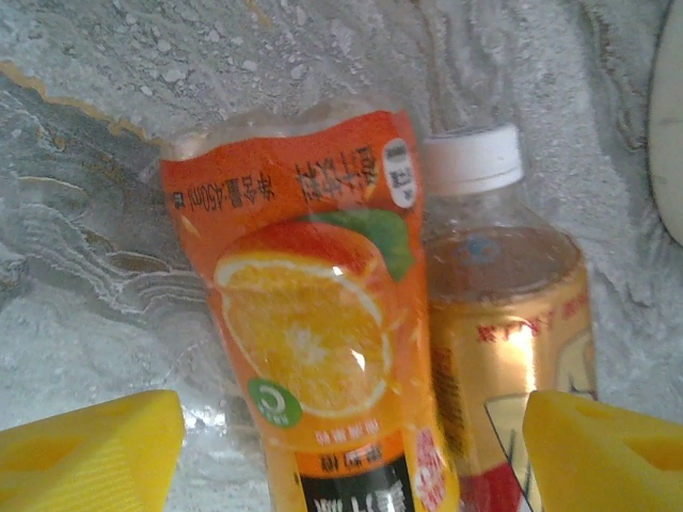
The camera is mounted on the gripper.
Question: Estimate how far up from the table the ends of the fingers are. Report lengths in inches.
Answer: The tips are 2.5 inches up.

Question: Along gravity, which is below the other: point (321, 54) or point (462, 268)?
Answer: Point (321, 54) is lower.

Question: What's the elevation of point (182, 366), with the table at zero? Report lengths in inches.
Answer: Its height is 0.0 inches.

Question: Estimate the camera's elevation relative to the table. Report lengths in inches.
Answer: The camera is at 5.3 inches.

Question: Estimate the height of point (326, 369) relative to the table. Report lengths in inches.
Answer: Its height is 2.2 inches.

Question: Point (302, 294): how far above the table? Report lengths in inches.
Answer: It's 2.2 inches up.

